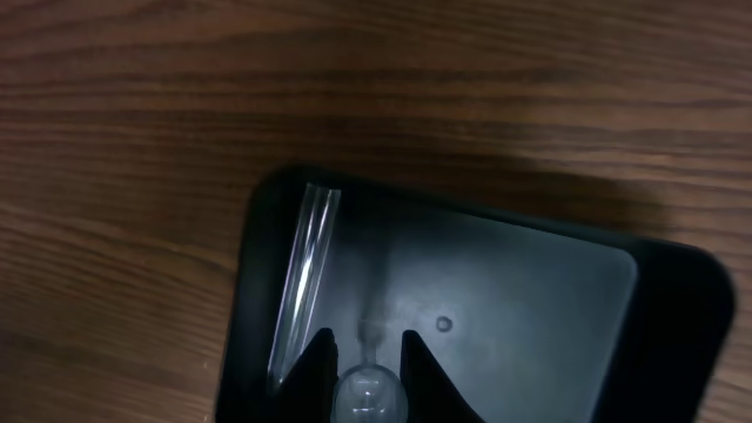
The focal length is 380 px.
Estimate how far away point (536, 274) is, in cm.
18.4
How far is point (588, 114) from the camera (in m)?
0.176
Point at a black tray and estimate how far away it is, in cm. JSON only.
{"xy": [583, 310], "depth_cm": 18.4}
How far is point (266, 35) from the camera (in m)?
0.185
